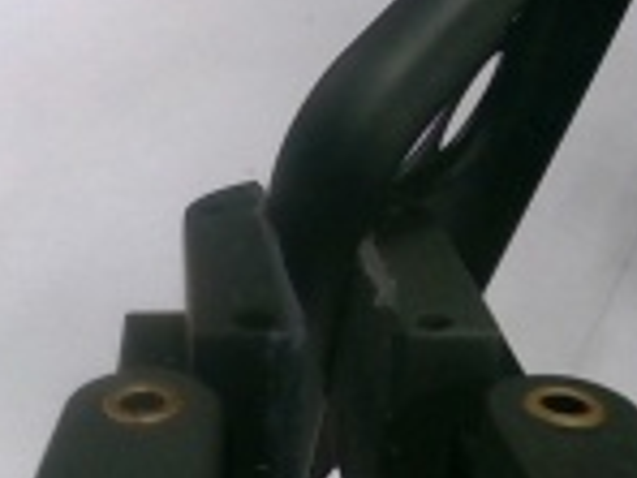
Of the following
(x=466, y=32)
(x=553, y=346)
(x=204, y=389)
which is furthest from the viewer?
(x=553, y=346)

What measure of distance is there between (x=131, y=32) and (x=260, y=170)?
102 millimetres

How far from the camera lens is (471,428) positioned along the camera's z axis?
0.086m

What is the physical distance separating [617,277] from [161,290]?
0.656 ft

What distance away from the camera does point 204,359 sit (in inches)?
3.40

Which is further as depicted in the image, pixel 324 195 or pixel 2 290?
pixel 2 290

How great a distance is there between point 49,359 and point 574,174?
26.6 cm

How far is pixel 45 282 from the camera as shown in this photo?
331mm

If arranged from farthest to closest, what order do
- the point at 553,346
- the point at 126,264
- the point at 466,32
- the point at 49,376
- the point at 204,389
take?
the point at 553,346 → the point at 126,264 → the point at 49,376 → the point at 466,32 → the point at 204,389

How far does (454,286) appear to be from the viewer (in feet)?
0.313

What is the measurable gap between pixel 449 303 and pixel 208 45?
1.244 ft

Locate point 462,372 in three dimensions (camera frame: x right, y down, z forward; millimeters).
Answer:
(13, 12, 87)

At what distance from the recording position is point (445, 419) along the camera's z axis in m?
0.088

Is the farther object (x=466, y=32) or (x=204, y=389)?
(x=466, y=32)

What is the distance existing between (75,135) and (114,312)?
0.093 meters

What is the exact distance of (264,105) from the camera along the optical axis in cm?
43.2

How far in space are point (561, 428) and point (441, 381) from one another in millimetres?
13

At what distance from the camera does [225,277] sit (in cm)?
9.5

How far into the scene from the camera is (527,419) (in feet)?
0.259

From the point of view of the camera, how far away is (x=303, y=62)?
0.461 meters

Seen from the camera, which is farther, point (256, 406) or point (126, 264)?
point (126, 264)

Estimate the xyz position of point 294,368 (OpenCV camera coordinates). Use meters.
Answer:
(-0.002, 0.012, 0.087)

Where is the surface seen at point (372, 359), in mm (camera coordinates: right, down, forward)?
(5, 12, 93)
